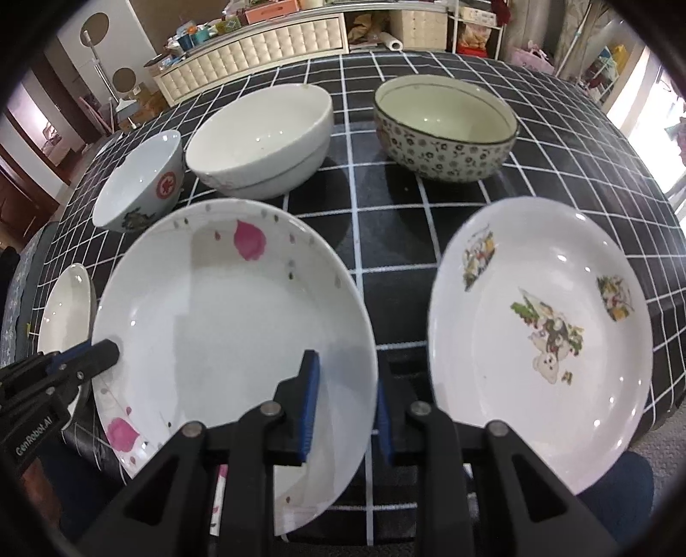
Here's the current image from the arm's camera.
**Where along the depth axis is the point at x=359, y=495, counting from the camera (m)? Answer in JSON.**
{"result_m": 0.104}

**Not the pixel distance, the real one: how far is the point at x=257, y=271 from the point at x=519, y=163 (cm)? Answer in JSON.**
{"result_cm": 22.3}

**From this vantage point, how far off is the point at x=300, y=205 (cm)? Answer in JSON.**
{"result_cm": 17.3}

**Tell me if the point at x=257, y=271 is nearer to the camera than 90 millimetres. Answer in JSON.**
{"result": false}

